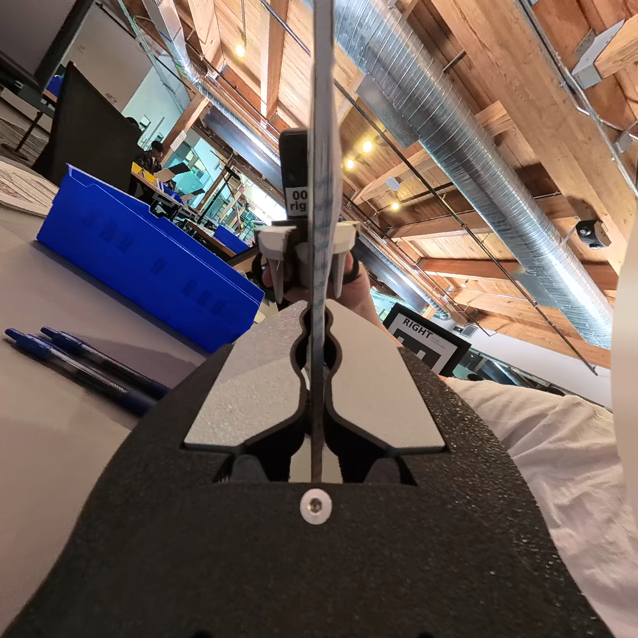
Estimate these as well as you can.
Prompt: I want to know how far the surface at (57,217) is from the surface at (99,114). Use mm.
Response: 1006

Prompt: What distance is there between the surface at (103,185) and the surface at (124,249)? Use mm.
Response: 123

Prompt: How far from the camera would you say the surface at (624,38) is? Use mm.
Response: 1635

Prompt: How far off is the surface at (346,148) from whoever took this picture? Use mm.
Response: 4803

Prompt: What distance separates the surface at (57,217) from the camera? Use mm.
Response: 330

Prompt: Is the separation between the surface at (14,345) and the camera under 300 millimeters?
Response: Yes.

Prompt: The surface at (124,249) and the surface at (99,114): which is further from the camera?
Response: surface at (99,114)

